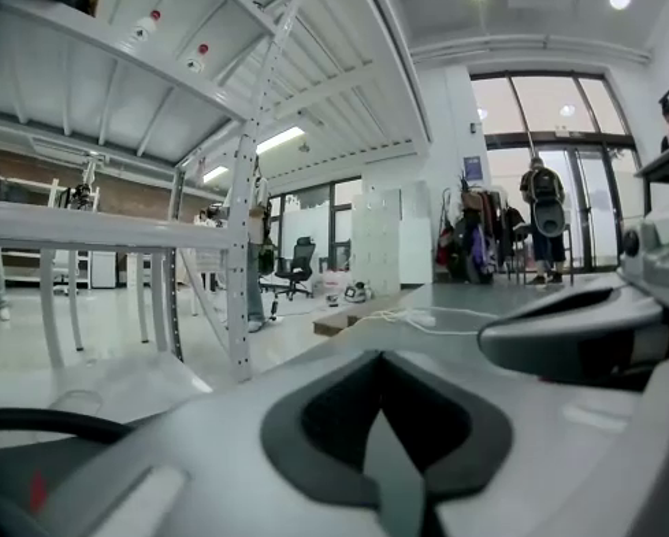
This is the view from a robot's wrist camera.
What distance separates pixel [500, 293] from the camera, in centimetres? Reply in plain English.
It's roughly 150 cm from the lens.

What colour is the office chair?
The office chair is black.

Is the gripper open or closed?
It looks slightly open.

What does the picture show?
A wide-angle view past a gripper shows a bright white room with metal shelving, an office chair, hanging clothes and a person near tall glass doors.

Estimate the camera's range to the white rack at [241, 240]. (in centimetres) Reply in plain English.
About 53 cm from the camera.

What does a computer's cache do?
A cache keeps frequently used data close at hand so it can be accessed faster.

